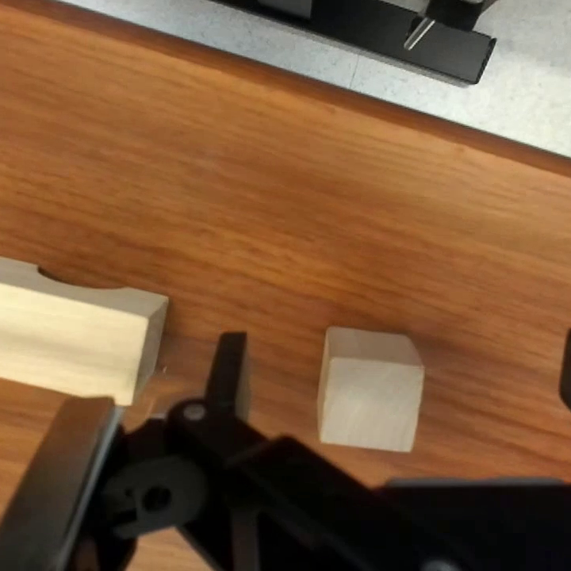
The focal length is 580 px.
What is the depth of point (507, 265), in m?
0.198
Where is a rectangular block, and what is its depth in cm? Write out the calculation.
Location: (36, 332)
Opposite edges: (34, 385), (58, 281)
Size in the image = sqrt((58 - 34)^2 + (385 - 281)^2) = 107 px
Actual size: about 3.4 cm
Distance from the camera = focal length * actual size / size in the image = 580 * 3.4 / 107 = 18.4 cm
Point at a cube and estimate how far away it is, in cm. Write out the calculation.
Location: (369, 400)
Opposite edges: (363, 448), (377, 332)
Size in the image = sqrt((377 - 363)^2 + (448 - 332)^2) = 117 px
Actual size: about 3.9 cm
Distance from the camera = focal length * actual size / size in the image = 580 * 3.9 / 117 = 19.3 cm
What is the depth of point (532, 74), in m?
0.929
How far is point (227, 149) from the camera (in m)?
0.191
